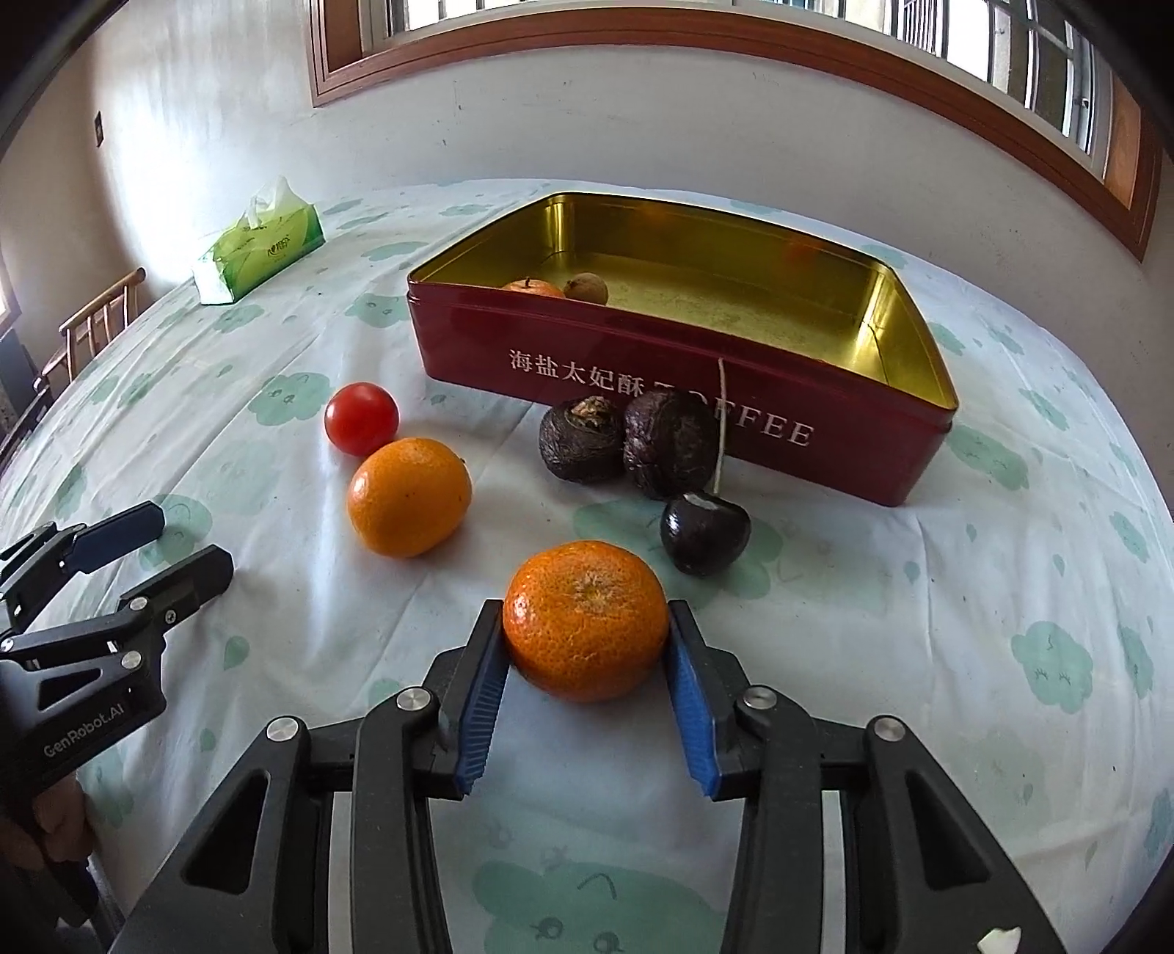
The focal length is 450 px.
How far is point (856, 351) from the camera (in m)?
0.228
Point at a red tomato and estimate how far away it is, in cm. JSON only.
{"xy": [362, 419], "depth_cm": 15.7}
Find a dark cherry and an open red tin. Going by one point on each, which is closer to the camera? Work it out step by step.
Dark cherry: at (703, 533), depth ≈ 12.7 cm
Open red tin: at (661, 374), depth ≈ 15.6 cm
Comparison: 12.7 < 15.6
Closer to the camera: dark cherry
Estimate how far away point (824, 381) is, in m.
0.131
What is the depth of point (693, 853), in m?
0.086
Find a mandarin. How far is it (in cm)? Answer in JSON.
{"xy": [585, 618], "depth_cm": 9.7}
